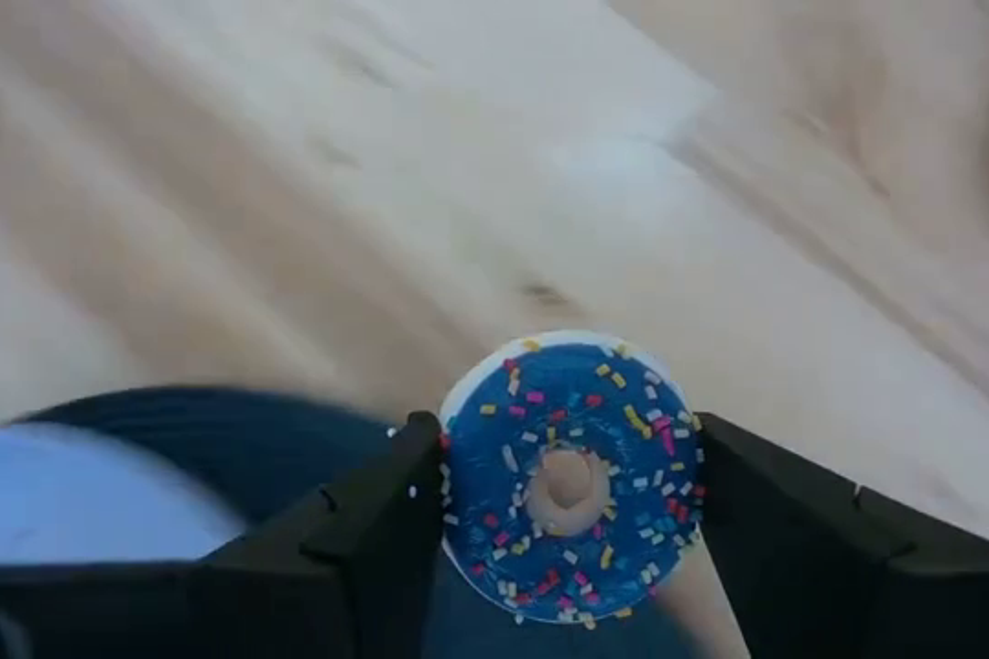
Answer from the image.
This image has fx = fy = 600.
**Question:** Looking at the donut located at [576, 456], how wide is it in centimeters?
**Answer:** Approximately 3.9 centimetres.

